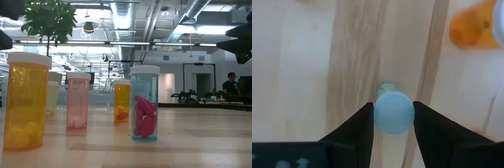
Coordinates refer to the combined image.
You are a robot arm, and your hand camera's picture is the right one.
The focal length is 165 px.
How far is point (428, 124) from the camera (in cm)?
7.7
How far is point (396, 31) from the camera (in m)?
0.153
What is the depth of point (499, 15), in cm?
9.3
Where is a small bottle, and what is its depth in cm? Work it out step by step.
Position in the image: (394, 112)
Endpoints: (374, 108), (414, 108)
Span in the image = 414 - 374 = 40 px
Real span ≈ 2.2 cm
Depth = focal length · real span / span in the image = 165 · 2.2 / 40 = 9.1 cm
